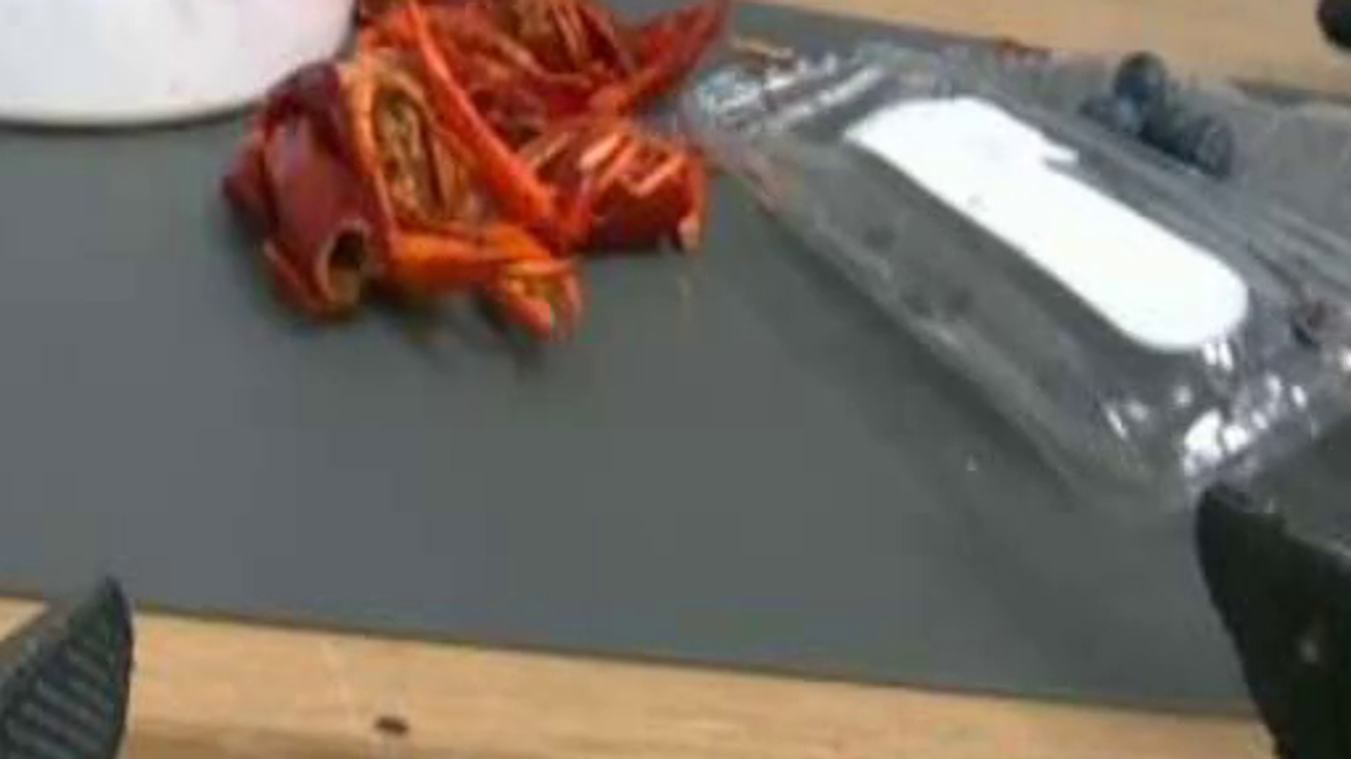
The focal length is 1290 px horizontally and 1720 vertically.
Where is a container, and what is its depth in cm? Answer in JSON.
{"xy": [1132, 265], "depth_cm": 32.3}
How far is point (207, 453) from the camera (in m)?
0.272
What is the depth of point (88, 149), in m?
0.373
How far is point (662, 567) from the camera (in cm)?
26.6
